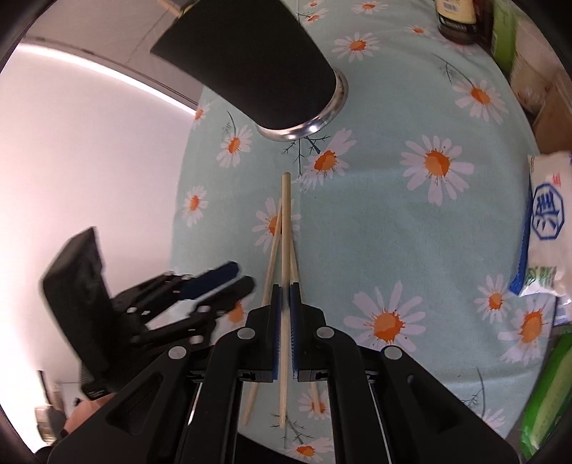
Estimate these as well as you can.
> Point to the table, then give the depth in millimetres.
<393, 228>, 152 mm
